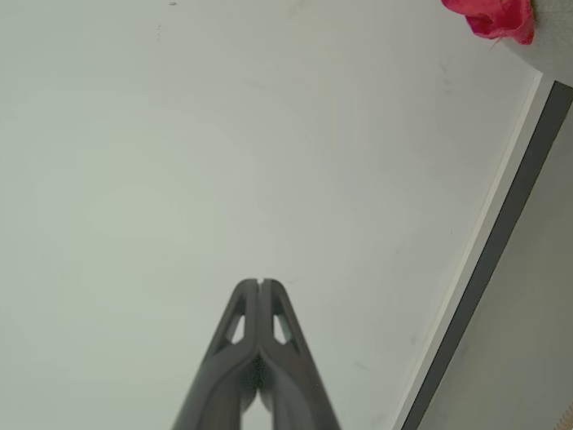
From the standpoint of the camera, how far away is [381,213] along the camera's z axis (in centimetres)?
68.1

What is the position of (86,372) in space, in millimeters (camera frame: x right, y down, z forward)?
(-413, 322, 764)

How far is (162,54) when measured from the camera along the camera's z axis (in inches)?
21.62

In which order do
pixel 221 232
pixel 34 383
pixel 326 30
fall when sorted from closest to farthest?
1. pixel 326 30
2. pixel 221 232
3. pixel 34 383

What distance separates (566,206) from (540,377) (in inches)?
10.52

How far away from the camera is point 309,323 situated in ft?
2.50

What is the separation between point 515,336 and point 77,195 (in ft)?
2.50

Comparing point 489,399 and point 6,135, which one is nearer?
point 6,135

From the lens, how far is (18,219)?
62.0 centimetres

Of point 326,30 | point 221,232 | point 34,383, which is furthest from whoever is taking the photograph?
point 34,383

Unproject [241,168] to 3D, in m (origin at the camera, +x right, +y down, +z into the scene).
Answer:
(-0.070, -0.071, 0.624)

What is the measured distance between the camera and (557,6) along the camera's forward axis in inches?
9.89

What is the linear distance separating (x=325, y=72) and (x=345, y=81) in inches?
1.21

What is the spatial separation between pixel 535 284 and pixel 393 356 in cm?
31.0

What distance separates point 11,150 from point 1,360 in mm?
446

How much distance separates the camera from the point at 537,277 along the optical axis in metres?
0.65

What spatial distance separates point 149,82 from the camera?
56.1 centimetres

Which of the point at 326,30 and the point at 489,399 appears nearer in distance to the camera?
the point at 326,30

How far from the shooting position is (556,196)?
637 mm

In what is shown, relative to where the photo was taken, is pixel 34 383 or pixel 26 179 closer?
pixel 26 179

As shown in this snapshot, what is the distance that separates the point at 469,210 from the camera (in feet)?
2.28

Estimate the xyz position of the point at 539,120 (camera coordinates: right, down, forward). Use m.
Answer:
(0.380, -0.141, 0.631)

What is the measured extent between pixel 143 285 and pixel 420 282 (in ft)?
1.68
